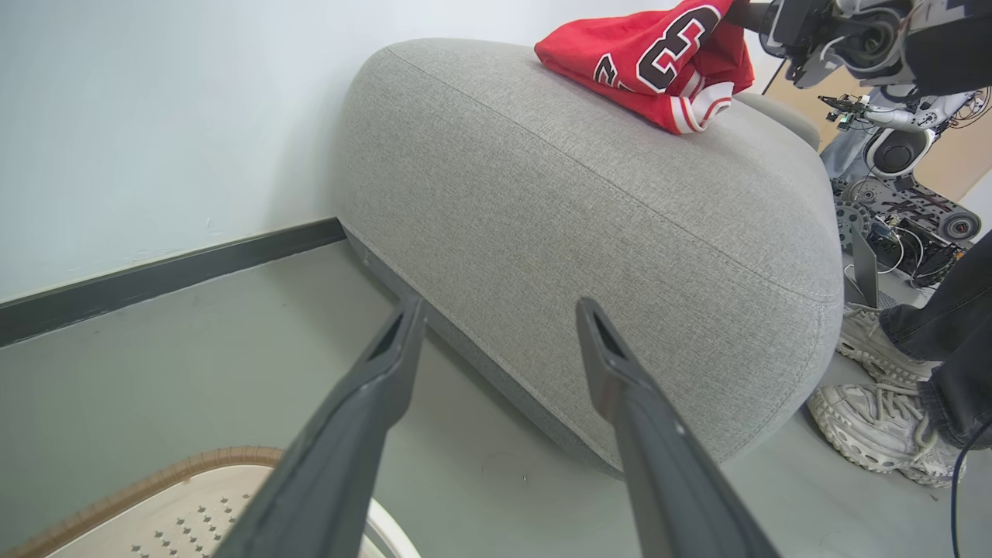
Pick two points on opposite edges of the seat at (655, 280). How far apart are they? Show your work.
True size ≈ 51.9 cm
Endpoints: (334, 196), (838, 329)
Size in pixels = √((838 − 334)² + (329 − 196)²) = 521 px
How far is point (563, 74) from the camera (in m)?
0.38
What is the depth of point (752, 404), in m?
0.28
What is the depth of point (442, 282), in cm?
40.1
